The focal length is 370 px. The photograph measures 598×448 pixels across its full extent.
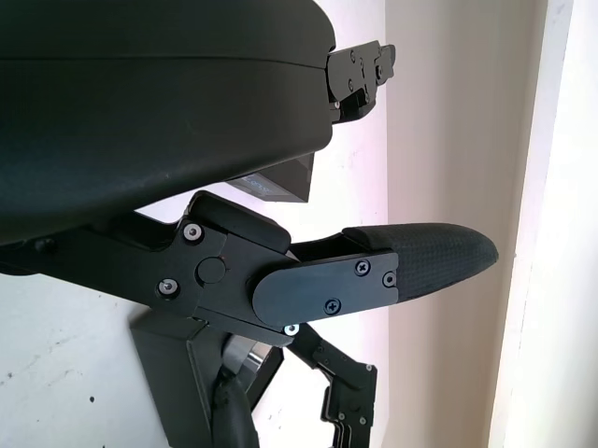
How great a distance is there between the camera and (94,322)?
0.143 m

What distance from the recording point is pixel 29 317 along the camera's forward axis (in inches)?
4.82

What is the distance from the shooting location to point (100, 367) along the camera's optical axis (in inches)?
5.75

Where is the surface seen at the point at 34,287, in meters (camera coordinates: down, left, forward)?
(0.022, 0.090, 0.123)

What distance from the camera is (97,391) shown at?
14.5 centimetres

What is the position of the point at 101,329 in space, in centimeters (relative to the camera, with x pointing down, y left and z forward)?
(4.3, 7.8, 14.5)

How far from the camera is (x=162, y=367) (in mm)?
154

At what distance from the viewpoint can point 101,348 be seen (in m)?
0.146

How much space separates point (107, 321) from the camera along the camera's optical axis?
0.147 meters

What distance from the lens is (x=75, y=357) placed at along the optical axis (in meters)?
0.137

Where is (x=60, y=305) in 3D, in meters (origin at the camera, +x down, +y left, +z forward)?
(0.030, 0.086, 0.131)

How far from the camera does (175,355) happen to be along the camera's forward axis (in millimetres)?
148
